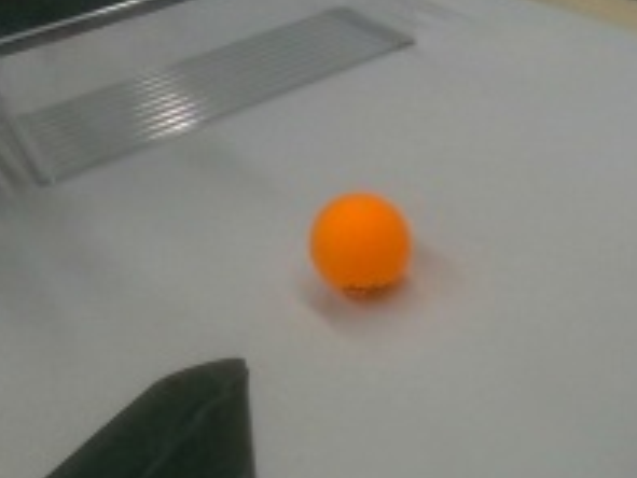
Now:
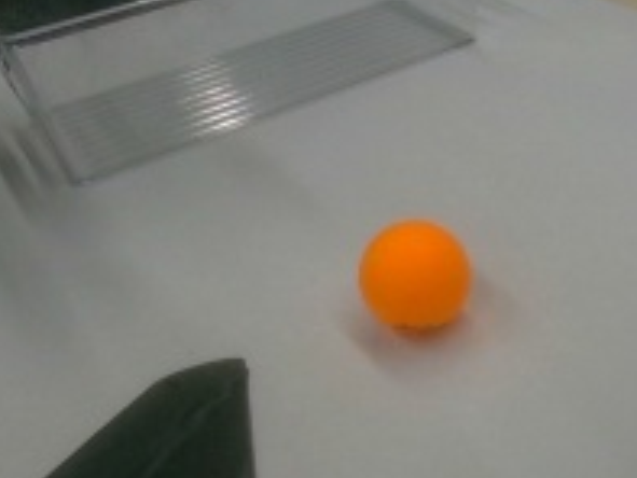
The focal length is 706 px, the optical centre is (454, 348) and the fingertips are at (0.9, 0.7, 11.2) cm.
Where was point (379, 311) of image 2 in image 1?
[329, 275]
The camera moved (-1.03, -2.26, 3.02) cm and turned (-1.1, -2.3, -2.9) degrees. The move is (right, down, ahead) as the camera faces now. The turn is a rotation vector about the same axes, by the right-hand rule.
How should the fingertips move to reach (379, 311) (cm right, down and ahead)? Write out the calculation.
Same point in image 1: (329, 275)
Lens distortion: small
Corrected for the turn = (329, 275) rotated by (1.1, 2.3, 2.9) degrees = (362, 256)
Parallax in y = 256 - 311 = -55 px
Pixels from centre = 256 - 348 = -92 px
Depth = (focal length × move down - pixels from centre × move ahead) / parallax = (706 × (-2.26) - (-92) × 3.02) / (-55) = (-1595.56 - (-277.84)) / (-55) = -1317.72 / (-55) = 24.0 cm
Right of the camera = (x - centre x) × depth / focal length = (379 - 454) × 24.0 / 706 = -2.5 cm
Down from the camera = (y - centre y) × depth / focal length = (311 - 348) × 24.0 / 706 = -1.3 cm
Offset = (right, down, depth) - fingertips = (-2.5, -1.3, 24.0) - (0.9, 0.7, 11.2) = (-3.4, -2.0, 12.8) cm
Would closing now pinch that exact spot? no
